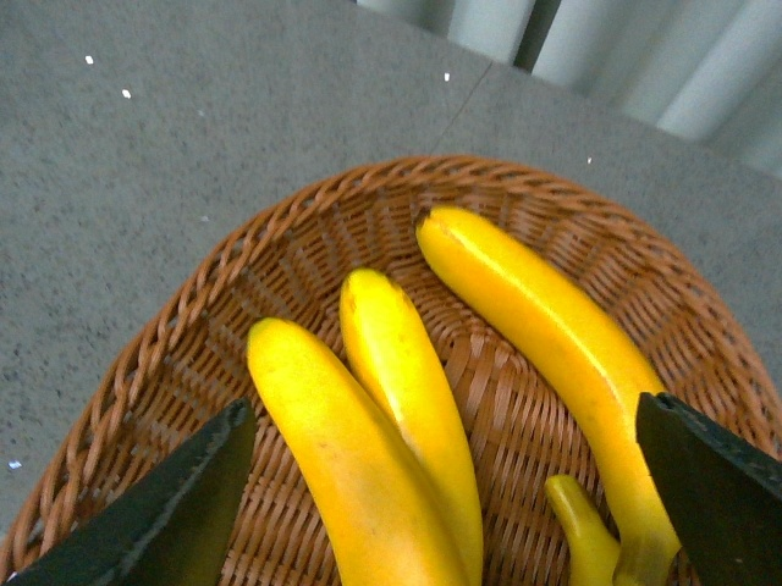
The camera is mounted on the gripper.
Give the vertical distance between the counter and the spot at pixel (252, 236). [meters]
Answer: 0.063 m
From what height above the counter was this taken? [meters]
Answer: 0.237 m
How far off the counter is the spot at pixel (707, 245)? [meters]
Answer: 0.000 m
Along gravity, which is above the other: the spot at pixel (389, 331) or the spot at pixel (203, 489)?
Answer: the spot at pixel (203, 489)
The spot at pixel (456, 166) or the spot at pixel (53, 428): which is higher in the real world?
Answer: the spot at pixel (456, 166)
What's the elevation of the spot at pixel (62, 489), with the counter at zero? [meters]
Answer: 0.064 m
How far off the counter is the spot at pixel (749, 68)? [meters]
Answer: 0.056 m
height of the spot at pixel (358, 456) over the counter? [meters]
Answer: 0.064 m
